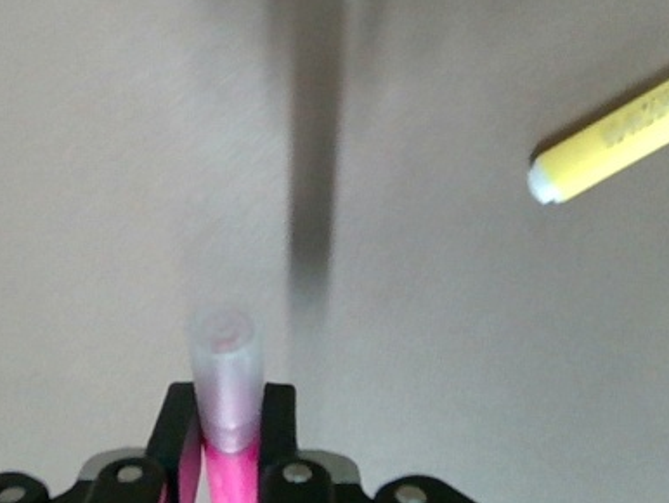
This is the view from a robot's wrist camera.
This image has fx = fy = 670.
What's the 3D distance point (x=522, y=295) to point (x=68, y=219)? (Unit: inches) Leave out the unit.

6.8

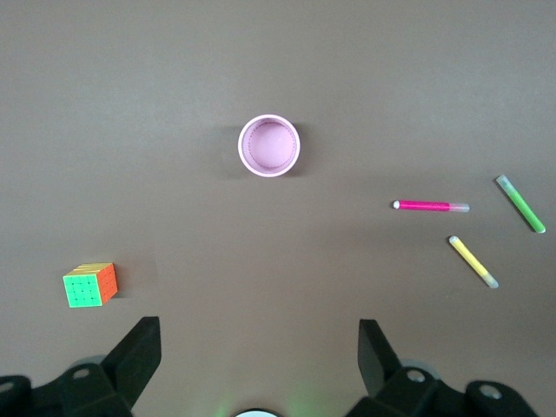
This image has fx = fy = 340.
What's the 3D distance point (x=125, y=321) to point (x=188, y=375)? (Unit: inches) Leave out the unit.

6.7

